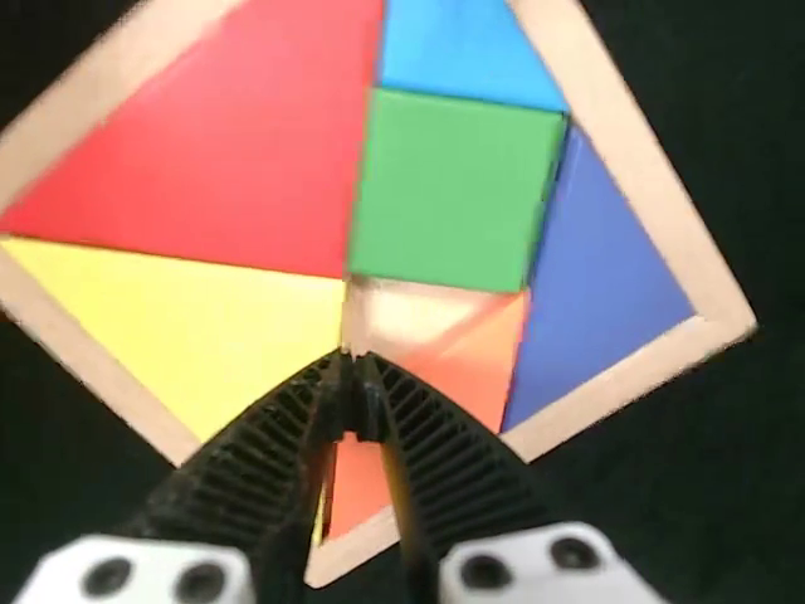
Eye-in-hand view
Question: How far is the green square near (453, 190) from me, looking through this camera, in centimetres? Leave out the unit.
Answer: 11.4

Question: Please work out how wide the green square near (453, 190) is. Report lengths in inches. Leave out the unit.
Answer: 1.4

